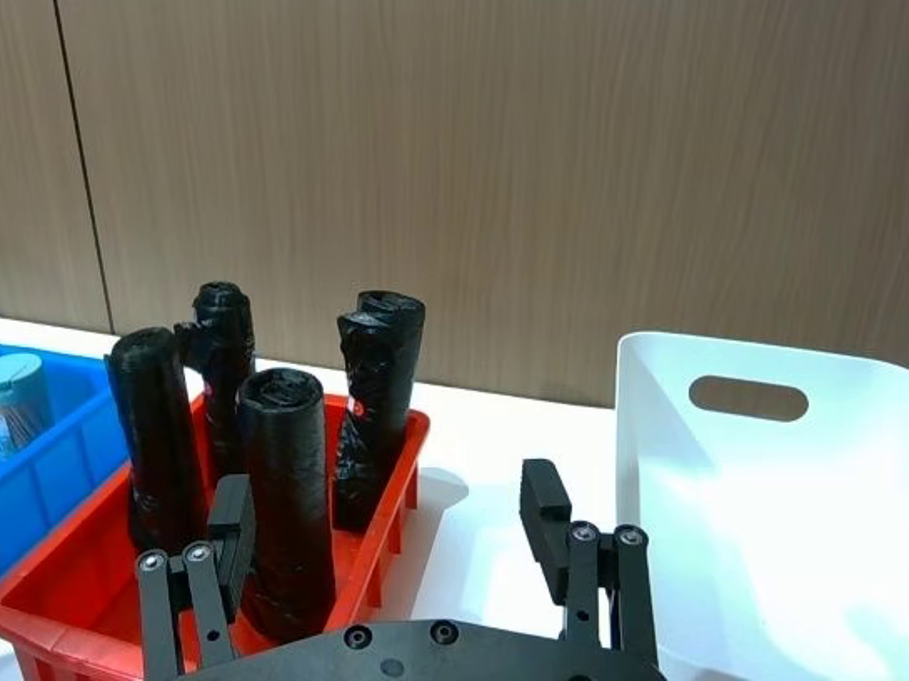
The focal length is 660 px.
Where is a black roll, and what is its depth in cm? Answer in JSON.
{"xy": [165, 506], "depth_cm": 39.4}
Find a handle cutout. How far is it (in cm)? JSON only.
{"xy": [714, 393], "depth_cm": 57.4}
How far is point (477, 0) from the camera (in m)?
0.524
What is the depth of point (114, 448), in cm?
52.3
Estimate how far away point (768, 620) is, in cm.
39.2
